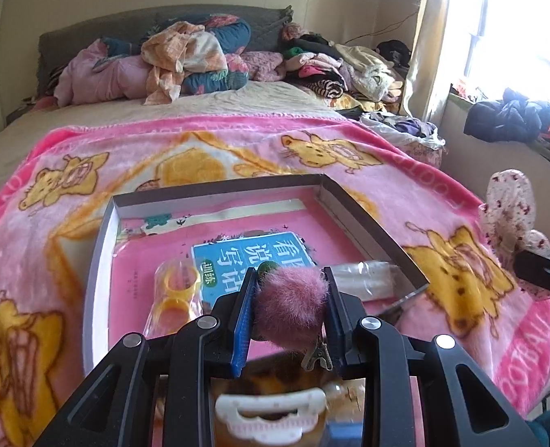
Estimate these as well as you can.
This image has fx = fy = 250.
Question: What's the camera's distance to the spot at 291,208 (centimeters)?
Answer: I'd estimate 34.4 cm.

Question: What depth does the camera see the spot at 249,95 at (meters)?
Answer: It's 1.014 m away.

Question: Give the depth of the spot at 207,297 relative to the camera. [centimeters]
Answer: The spot at 207,297 sits about 21.8 cm away.

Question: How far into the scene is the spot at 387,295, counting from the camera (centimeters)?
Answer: Looks like 23.1 cm.

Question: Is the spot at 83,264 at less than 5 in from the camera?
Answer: no

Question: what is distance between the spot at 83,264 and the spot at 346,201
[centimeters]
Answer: Somewhere around 33.8 cm.

